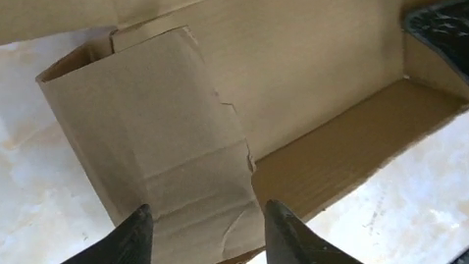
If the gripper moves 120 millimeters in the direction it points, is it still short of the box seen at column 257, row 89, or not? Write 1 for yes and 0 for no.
0
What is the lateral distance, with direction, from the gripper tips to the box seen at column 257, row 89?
23 millimeters to the right
